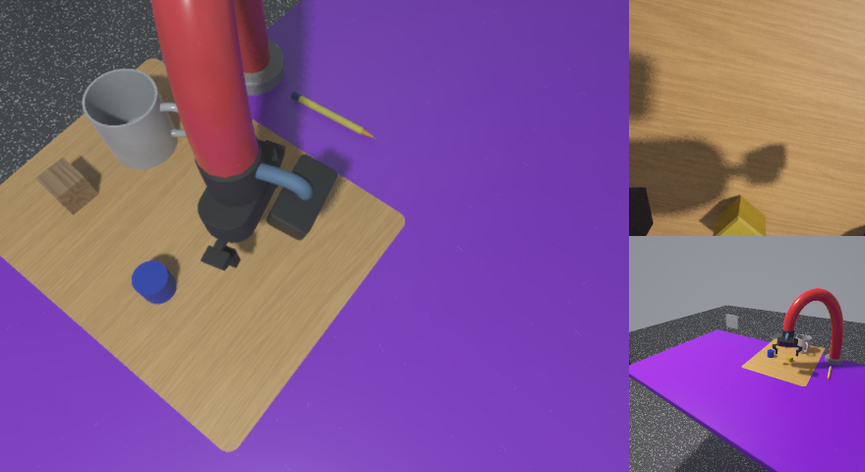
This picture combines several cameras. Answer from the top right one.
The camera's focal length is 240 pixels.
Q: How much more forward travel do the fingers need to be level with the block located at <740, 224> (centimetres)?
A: 4.0
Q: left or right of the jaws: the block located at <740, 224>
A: left
